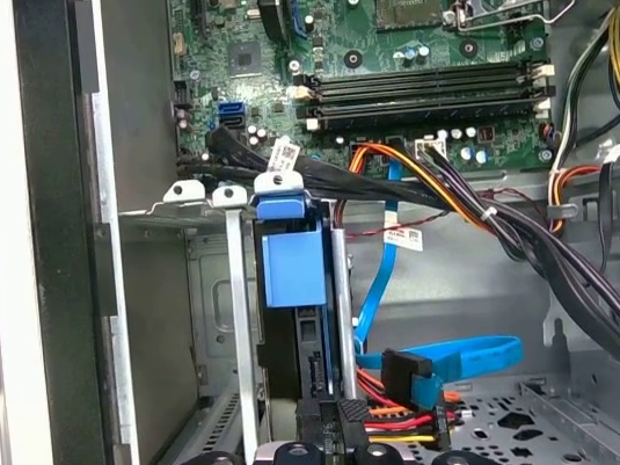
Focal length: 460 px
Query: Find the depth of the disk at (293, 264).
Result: approximately 16.3 cm
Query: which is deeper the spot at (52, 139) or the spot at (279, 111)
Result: the spot at (279, 111)
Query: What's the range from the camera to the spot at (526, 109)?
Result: approximately 29.1 cm
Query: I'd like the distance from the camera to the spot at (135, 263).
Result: approximately 21.7 cm
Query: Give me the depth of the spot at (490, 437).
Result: approximately 24.8 cm
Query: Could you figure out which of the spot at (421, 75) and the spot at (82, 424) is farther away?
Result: the spot at (421, 75)
